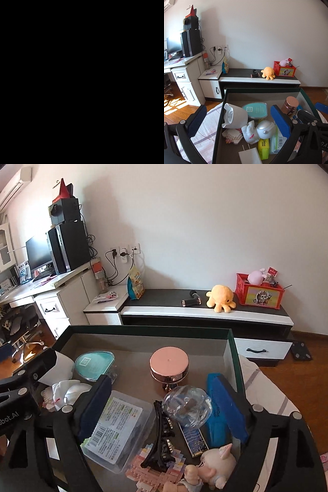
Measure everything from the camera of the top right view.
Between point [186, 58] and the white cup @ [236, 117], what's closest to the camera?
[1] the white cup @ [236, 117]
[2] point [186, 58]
[1] the white cup @ [236, 117]
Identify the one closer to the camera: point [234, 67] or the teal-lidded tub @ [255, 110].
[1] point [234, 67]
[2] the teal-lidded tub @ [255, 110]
[2] the teal-lidded tub @ [255, 110]
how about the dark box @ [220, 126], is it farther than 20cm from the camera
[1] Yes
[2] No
[2] No
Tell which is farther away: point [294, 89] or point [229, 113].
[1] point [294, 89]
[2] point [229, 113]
[1] point [294, 89]
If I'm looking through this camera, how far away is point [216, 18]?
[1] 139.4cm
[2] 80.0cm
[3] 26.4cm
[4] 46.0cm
[2] 80.0cm
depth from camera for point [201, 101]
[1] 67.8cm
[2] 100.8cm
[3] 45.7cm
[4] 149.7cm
[2] 100.8cm
